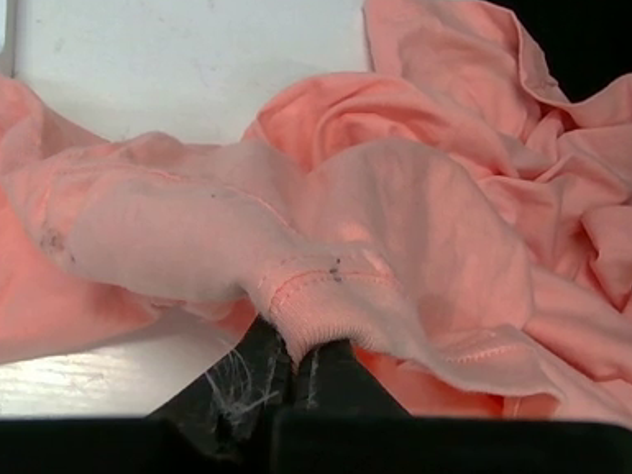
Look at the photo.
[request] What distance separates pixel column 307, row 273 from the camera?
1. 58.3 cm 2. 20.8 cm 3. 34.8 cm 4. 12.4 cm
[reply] 4.
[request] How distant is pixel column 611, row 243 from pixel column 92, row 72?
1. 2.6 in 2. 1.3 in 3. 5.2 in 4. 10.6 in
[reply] 4.
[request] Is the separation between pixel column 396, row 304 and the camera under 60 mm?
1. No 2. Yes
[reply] 1.
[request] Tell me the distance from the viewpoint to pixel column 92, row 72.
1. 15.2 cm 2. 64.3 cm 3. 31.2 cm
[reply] 3.
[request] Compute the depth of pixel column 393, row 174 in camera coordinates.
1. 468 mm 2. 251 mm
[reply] 2.
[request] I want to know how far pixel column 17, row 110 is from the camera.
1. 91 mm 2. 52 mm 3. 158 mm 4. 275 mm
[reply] 4.
